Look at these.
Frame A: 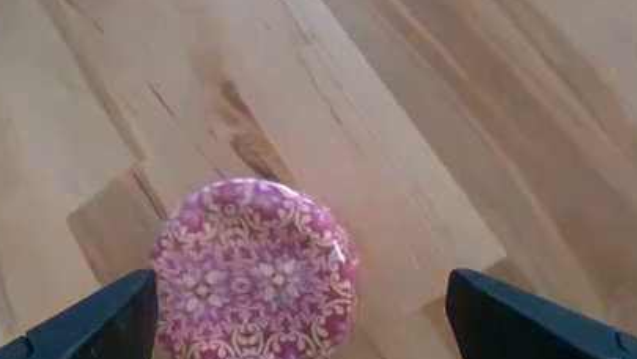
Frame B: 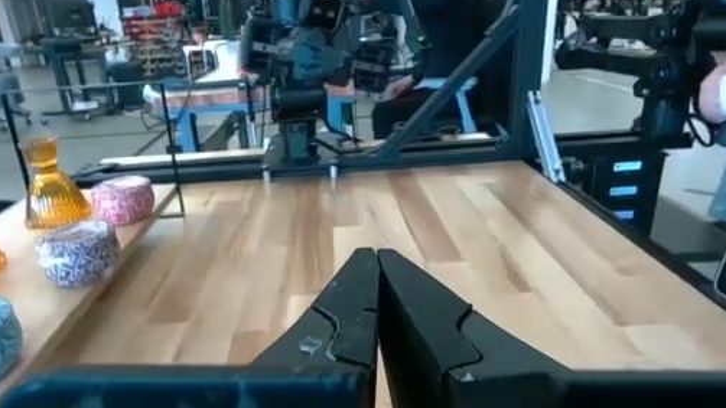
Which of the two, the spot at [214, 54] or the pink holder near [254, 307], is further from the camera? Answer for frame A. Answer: the spot at [214, 54]
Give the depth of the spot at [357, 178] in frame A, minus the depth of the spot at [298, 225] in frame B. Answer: -40.9 centimetres
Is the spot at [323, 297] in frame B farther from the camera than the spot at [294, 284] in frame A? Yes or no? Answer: no
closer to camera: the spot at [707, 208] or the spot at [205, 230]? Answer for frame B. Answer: the spot at [205, 230]
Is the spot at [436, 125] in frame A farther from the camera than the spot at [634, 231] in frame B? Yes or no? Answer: no
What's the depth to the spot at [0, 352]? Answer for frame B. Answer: around 27.5 centimetres
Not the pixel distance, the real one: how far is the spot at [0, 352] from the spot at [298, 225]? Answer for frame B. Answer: around 35.2 centimetres
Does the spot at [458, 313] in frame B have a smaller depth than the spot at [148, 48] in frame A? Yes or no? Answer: yes
